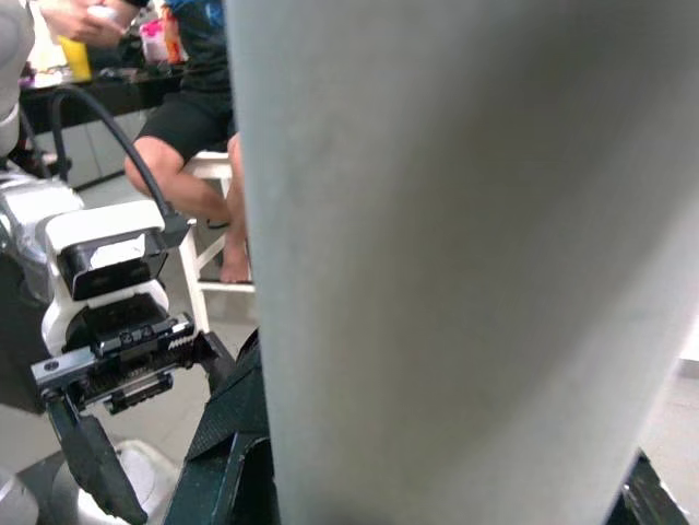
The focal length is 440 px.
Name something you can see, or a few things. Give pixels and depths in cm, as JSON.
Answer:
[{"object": "leg", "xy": [459, 263], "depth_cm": 4.1}, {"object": "person", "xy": [187, 120], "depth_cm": 95.3}]

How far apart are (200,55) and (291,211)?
1061 mm

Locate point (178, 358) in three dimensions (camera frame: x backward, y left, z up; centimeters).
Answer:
(-25.4, 10.0, -6.0)

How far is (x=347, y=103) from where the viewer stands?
3.9cm

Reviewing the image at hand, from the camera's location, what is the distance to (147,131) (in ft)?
3.09

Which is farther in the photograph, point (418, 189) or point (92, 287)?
point (92, 287)

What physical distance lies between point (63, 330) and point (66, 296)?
0.085 feet

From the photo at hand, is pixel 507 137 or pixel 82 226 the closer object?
pixel 507 137

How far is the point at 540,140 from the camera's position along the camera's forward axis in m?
0.04

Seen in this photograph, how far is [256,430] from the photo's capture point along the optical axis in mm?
64

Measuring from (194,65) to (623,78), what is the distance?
42.52 inches

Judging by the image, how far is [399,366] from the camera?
4.7cm

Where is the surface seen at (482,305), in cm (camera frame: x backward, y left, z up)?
(-4.2, -1.3, -0.5)

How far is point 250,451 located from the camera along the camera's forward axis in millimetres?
62

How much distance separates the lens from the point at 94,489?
7.55 inches

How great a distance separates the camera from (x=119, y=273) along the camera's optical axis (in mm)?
216

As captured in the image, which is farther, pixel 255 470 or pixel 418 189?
pixel 255 470
